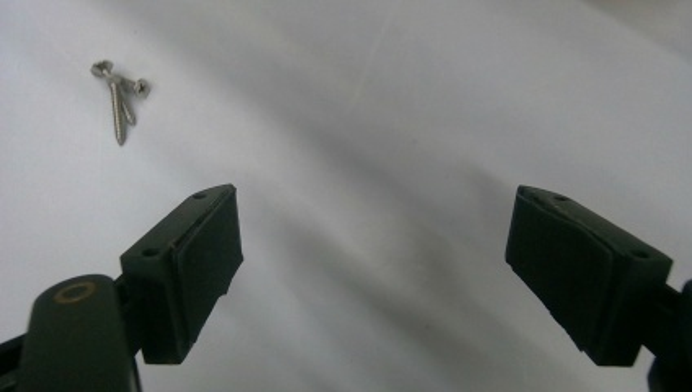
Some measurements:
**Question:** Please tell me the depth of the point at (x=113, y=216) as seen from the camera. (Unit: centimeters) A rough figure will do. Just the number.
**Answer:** 12

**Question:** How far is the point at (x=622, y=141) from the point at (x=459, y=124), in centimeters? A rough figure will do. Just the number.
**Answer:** 6

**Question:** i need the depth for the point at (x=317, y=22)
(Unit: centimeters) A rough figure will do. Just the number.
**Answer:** 14

